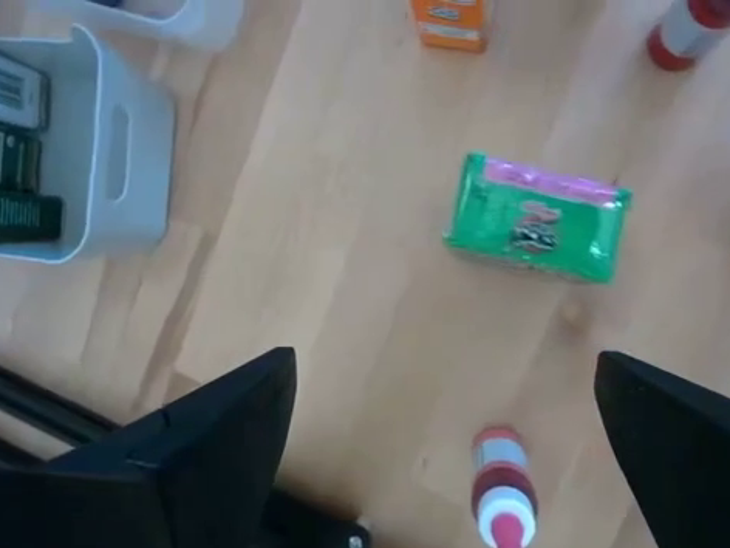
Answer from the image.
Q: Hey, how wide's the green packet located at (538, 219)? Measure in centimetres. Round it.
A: Around 4 centimetres.
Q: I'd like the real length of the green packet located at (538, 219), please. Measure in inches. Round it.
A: Around 3 inches.
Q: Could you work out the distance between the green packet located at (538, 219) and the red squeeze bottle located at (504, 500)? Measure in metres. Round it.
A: Around 0.14 metres.
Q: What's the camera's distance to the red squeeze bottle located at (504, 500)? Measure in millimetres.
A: Around 242 millimetres.
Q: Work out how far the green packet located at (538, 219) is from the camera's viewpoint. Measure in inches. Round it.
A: Around 8 inches.
